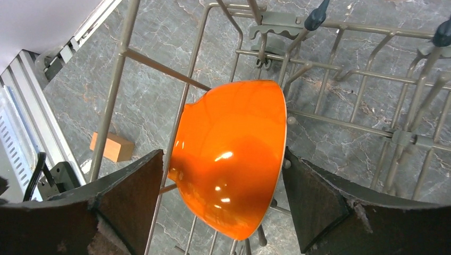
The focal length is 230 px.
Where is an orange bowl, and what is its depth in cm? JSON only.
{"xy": [227, 156], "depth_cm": 13.0}
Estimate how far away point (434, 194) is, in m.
0.200
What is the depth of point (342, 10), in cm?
22.7
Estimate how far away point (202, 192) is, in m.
0.138
